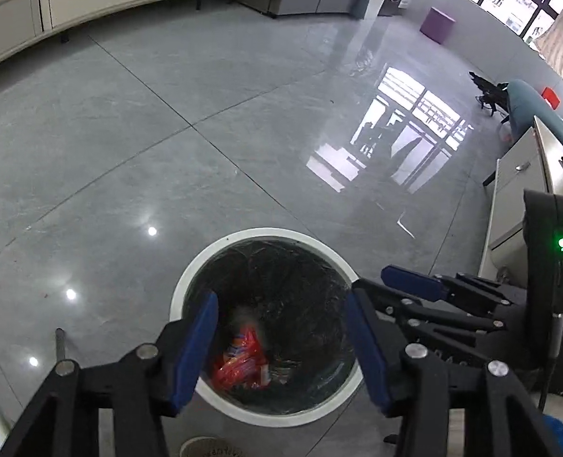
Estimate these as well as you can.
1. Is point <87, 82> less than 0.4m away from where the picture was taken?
No.
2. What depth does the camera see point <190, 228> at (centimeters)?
63.6cm.
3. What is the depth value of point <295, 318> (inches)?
18.5in.
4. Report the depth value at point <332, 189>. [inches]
31.7in.
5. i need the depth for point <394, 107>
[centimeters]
118.2cm.
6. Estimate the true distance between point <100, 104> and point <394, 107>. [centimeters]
119.5cm.
